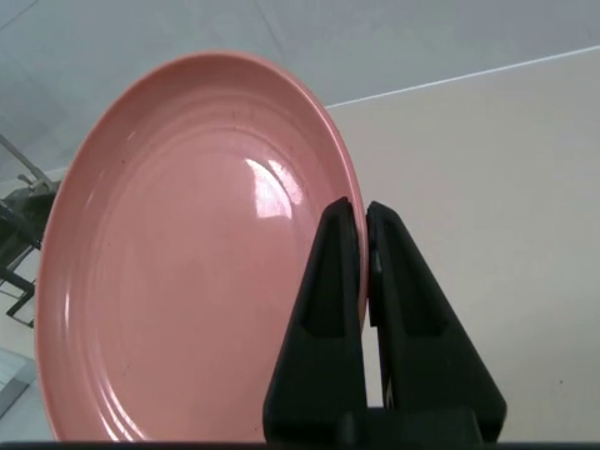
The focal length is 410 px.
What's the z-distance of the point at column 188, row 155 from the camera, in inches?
Approximately 6.7 in.
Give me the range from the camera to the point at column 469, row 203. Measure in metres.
Roughly 0.414 m from the viewpoint.
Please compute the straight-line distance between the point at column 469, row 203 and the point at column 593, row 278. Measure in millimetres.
My estimate is 143 mm.
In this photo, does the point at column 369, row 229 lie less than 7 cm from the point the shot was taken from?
No
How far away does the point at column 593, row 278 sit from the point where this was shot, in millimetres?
294 mm.
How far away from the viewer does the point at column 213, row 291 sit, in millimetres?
I'd say 159 mm.
